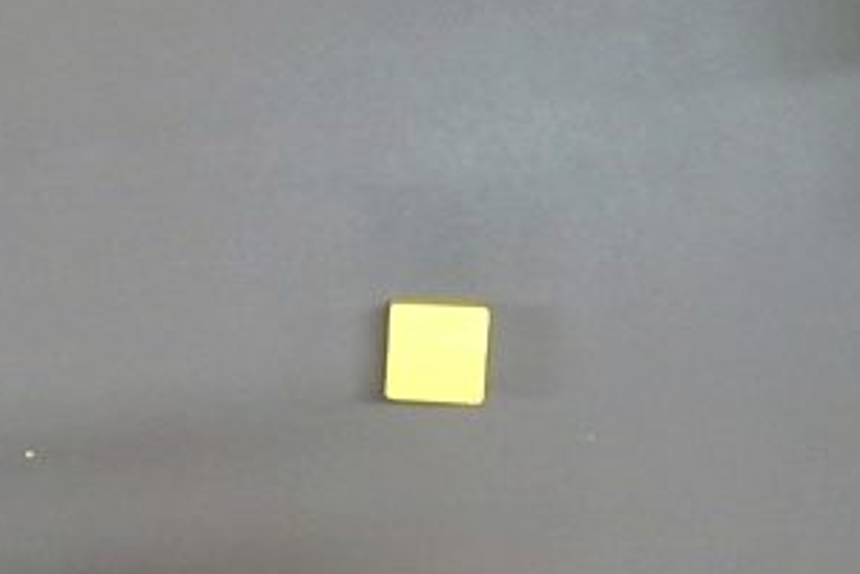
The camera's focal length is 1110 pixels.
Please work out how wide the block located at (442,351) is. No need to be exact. 5 centimeters
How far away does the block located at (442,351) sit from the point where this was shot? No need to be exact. 56 centimeters
